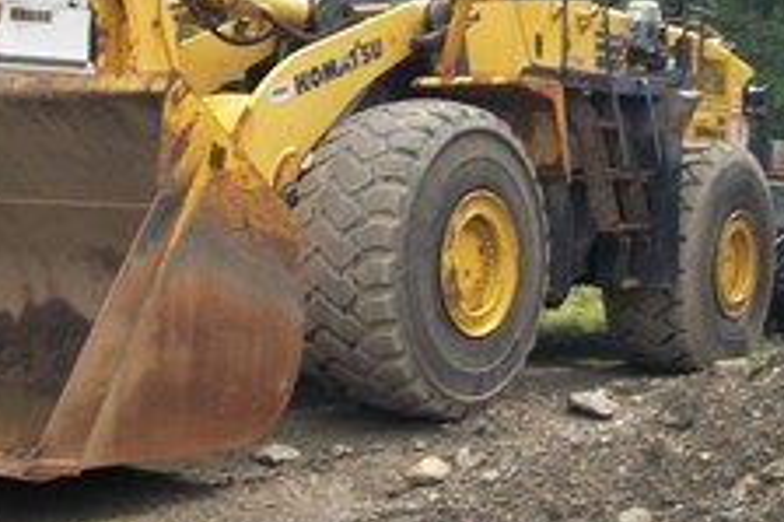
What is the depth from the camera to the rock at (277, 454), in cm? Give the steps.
Edges: (253, 456), (302, 452)
Actual span across the view ≈ 19.5 cm
Span in the image = √((302 − 253)² + (456 − 452)²) = 49 px
Focal length ≈ 1640 px
Depth = focal length × actual span ÷ span in the image = 1640 × 19.5 ÷ 49 = 652.7 cm
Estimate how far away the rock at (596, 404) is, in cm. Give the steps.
Edges: (567, 405), (619, 405)
Actual span across the view ≈ 24.3 cm
Span in the image = 619 − 567 = 52 px
Depth = focal length × actual span ÷ span in the image = 1640 × 24.3 ÷ 52 = 766.4 cm
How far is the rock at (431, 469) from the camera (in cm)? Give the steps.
Edges: (405, 470), (452, 470)
Actual span across the view ≈ 18.4 cm
Span in the image = 452 − 405 = 47 px
Depth = focal length × actual span ÷ span in the image = 1640 × 18.4 ÷ 47 = 642.0 cm
